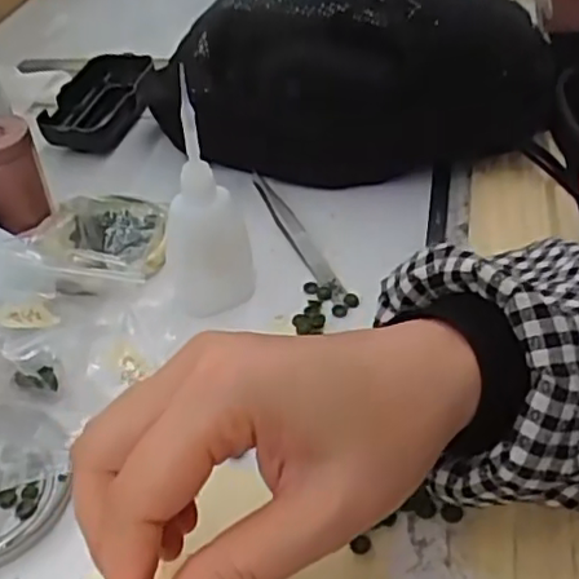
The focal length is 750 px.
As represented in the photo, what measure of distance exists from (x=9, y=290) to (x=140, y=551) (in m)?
0.210

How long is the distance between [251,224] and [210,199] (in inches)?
3.13

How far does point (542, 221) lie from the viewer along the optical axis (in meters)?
0.444

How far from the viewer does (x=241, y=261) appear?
1.256 feet

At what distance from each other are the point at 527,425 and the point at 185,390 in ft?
0.367

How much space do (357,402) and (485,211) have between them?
26.2cm

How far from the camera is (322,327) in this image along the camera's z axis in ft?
1.251

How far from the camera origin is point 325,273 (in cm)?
40.8

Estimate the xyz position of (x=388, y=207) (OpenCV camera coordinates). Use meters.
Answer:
(0.061, -0.050, 0.461)

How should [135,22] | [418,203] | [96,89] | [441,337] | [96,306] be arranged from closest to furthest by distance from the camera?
[441,337] < [96,306] < [418,203] < [96,89] < [135,22]

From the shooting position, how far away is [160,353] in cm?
36.7

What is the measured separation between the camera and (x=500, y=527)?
29.3 cm

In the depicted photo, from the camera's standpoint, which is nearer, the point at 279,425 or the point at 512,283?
the point at 279,425

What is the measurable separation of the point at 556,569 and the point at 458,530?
0.126 feet

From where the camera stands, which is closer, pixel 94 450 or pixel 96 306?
pixel 94 450

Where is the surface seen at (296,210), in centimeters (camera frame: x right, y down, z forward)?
(0.4, -4.9, 45.8)

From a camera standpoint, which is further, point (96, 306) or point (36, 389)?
point (96, 306)

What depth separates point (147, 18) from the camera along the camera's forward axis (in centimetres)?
82.4

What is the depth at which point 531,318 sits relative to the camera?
24.0 centimetres

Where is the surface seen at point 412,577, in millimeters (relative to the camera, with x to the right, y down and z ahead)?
(47, 109, 280)

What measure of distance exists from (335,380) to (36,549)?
0.158 metres

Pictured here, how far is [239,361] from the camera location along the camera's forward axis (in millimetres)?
207

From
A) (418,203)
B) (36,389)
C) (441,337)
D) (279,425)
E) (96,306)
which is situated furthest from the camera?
(418,203)
